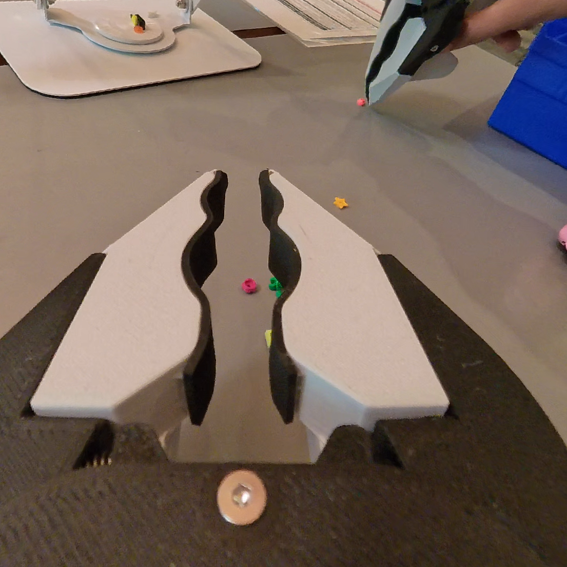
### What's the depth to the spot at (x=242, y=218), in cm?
25.1 cm

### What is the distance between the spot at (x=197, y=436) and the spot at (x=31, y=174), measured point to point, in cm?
17.4 cm

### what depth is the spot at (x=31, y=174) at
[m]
0.223 m

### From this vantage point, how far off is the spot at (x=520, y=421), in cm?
7.0 cm

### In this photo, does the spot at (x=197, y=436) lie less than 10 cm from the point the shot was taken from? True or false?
false

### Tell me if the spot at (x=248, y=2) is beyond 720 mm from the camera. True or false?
false

